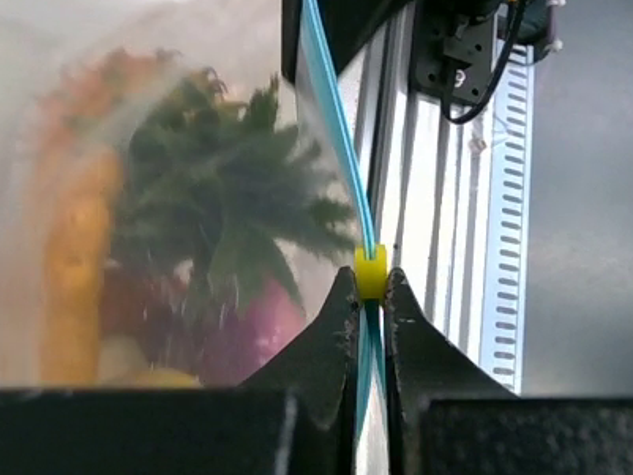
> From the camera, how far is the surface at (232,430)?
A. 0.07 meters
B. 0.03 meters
B.
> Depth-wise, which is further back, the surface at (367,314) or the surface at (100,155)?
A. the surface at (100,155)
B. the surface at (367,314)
A.
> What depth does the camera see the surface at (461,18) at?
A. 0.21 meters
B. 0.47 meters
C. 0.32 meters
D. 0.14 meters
B.
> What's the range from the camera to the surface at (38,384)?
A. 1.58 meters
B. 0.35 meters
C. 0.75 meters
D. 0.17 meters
B.
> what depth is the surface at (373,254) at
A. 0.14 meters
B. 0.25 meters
A.
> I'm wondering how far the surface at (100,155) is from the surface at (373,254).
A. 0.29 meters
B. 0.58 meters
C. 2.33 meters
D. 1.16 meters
A.
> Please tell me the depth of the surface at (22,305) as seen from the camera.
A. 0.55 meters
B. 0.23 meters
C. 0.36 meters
C.
